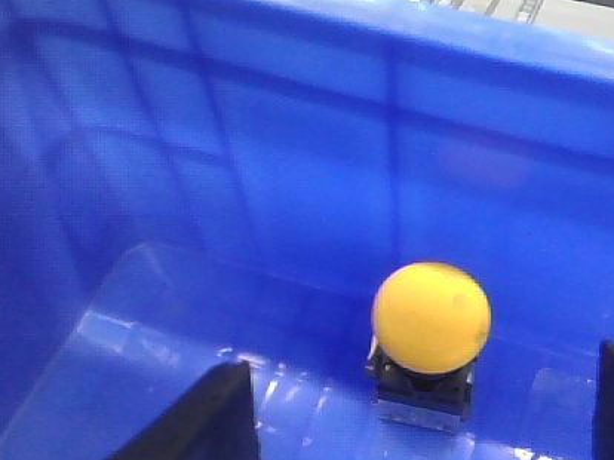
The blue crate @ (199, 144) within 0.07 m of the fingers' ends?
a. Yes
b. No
b. No
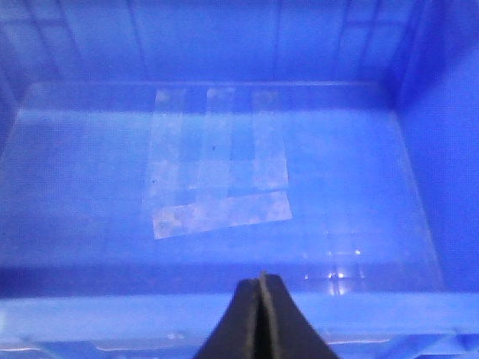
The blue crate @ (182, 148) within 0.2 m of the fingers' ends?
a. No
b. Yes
a. No
